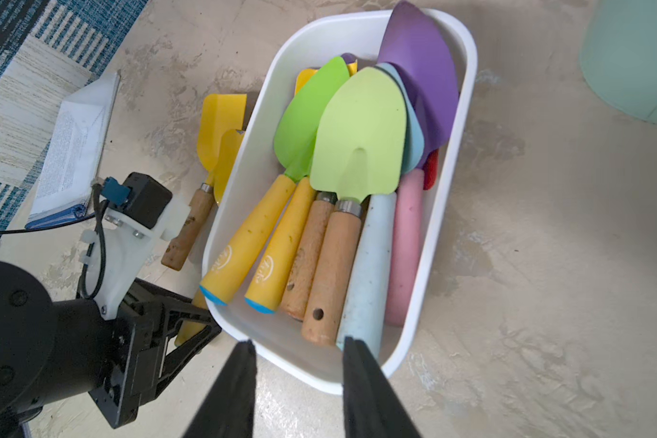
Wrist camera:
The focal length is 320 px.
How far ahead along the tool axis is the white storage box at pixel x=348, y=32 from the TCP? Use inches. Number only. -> 9.3
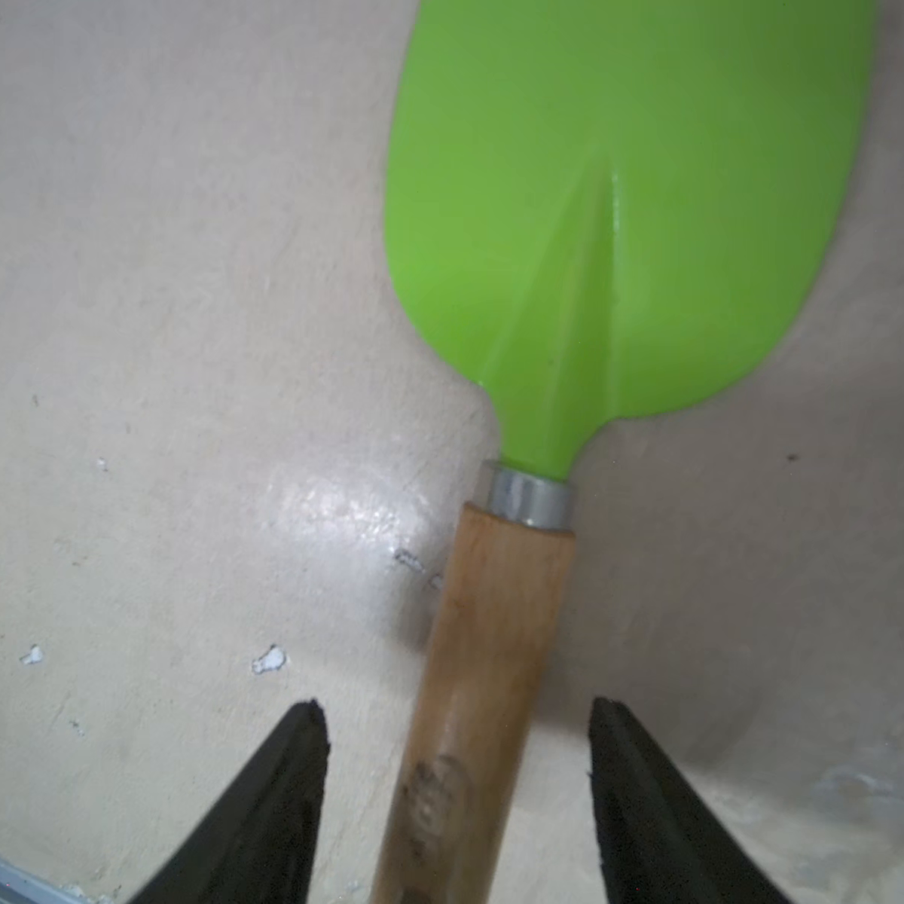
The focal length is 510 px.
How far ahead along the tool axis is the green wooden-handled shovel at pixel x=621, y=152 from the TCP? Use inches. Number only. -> 1.4
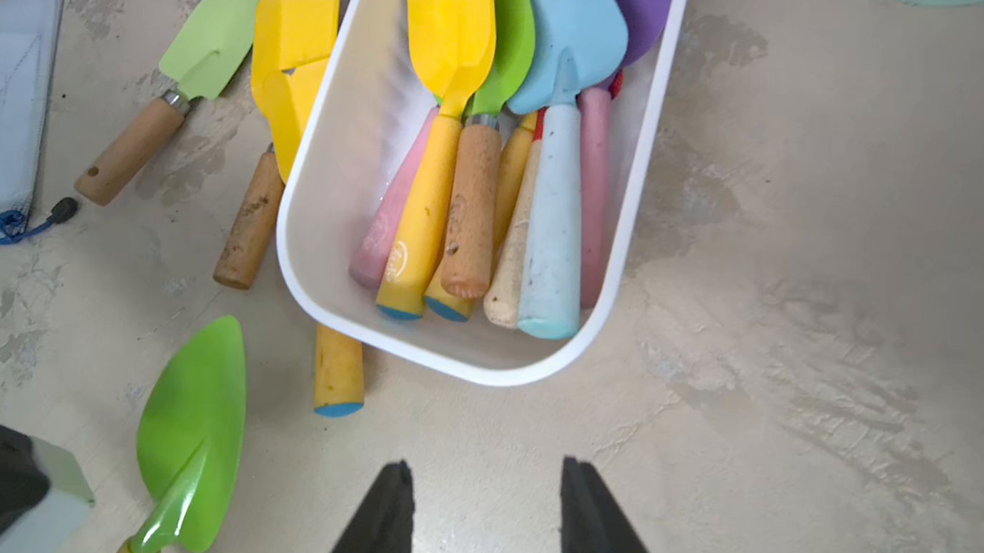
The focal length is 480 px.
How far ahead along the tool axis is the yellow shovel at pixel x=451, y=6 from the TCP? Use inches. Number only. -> 8.8
